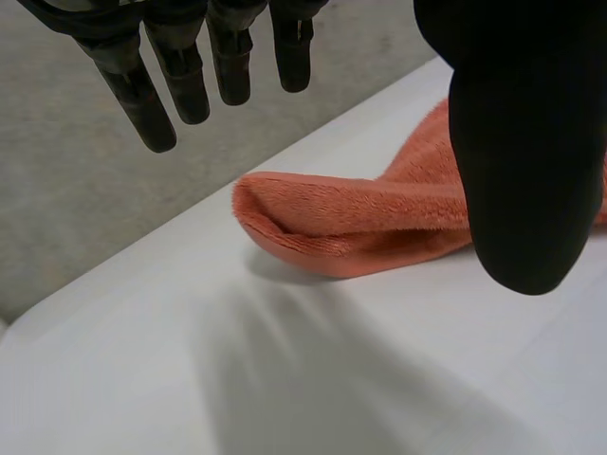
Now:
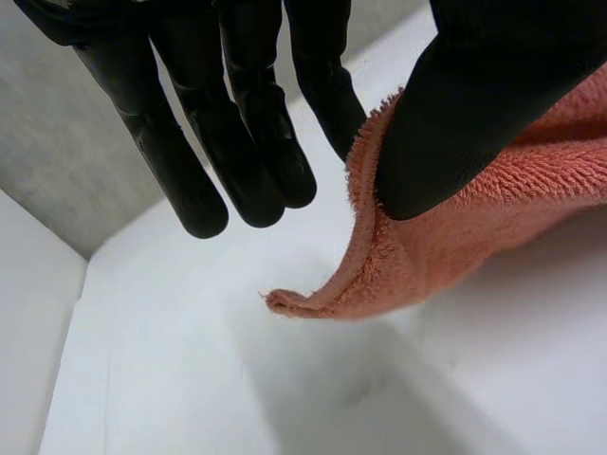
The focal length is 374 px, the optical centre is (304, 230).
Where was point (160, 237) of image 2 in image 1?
[99, 301]
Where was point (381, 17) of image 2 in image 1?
[371, 75]
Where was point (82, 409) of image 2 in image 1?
out of view
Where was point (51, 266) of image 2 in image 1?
out of view
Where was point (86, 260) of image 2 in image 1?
[8, 323]
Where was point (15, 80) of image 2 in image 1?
out of view
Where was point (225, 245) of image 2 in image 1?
[173, 315]
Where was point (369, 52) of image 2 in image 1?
[358, 108]
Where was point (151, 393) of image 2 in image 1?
out of view
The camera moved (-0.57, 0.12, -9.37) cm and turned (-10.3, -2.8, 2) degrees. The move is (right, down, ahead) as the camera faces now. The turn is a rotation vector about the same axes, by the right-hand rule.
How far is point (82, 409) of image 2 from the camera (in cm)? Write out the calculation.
In image 1: out of view, so can't triangulate
Depth by eye: about 34.1 cm
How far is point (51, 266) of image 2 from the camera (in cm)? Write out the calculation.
In image 1: out of view, so can't triangulate
Depth by eye: about 53.9 cm
